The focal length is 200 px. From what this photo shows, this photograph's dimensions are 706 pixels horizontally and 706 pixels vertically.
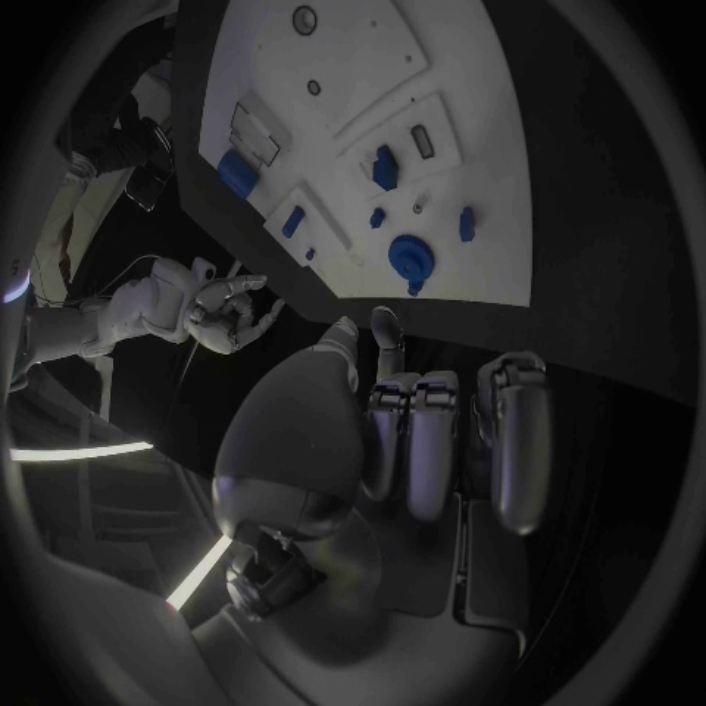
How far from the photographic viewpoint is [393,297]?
331 mm

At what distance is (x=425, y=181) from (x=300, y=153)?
142mm

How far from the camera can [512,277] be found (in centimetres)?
17.4

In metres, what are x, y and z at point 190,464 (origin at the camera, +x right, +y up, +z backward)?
(-0.947, -0.508, -0.842)

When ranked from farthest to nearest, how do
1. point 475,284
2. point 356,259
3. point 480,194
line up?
1. point 356,259
2. point 475,284
3. point 480,194

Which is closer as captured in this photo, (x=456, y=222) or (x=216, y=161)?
(x=456, y=222)

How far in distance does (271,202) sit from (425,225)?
0.785 ft

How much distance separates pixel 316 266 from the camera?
0.378 metres

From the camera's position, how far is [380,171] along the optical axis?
13.8 centimetres

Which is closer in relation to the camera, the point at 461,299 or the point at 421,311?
the point at 461,299

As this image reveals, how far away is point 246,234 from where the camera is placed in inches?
16.26

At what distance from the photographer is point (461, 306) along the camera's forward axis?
10.25 inches

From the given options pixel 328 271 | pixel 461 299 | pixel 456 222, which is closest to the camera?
pixel 456 222

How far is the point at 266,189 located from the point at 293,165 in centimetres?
7.8

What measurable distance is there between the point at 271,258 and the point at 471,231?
0.460m

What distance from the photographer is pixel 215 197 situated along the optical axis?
33.0 cm

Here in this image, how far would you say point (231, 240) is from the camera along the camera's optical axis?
0.468 metres

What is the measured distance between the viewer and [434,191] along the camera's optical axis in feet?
0.510

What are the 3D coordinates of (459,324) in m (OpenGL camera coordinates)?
(0.163, 0.036, -0.289)

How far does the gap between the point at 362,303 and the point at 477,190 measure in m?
0.315

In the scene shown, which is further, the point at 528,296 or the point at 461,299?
the point at 461,299

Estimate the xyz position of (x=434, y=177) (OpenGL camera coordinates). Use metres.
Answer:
(0.070, 0.126, -0.144)

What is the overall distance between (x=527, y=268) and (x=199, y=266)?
45.8 cm
